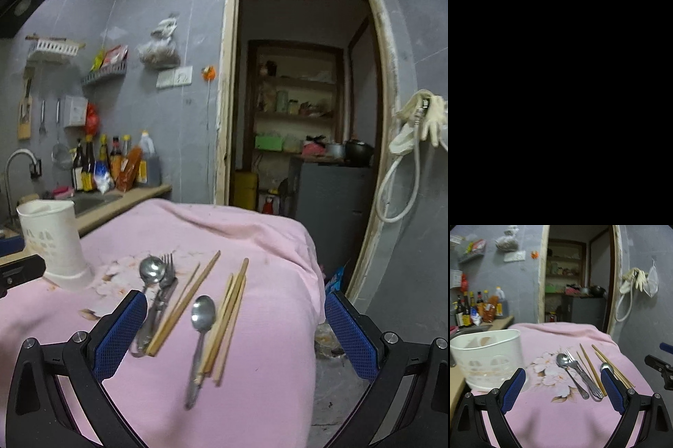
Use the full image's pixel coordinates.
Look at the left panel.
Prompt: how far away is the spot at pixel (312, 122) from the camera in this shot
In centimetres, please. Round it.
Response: 180

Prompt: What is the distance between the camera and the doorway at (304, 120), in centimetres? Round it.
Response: 182

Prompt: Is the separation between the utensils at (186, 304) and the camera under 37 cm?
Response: yes

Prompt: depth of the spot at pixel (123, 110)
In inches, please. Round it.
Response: 34

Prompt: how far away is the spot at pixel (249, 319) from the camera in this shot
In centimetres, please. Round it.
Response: 23

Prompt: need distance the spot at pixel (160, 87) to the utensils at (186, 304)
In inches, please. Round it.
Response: 36

